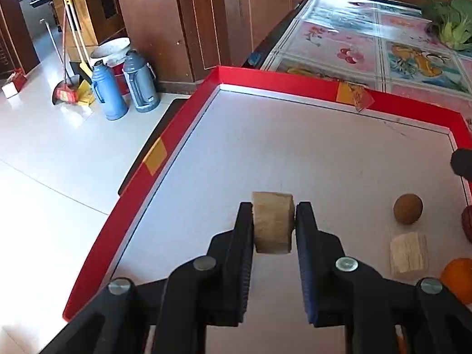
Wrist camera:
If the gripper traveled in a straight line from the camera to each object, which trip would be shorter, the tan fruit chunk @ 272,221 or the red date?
The tan fruit chunk
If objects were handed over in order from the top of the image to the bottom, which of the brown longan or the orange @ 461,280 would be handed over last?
The orange
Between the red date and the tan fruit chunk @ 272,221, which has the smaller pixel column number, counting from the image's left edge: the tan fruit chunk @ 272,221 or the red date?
The tan fruit chunk
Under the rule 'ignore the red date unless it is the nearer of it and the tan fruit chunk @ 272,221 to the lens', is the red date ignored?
Yes
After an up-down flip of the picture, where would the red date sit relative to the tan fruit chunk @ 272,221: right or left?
Right
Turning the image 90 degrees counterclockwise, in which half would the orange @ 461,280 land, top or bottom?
Top
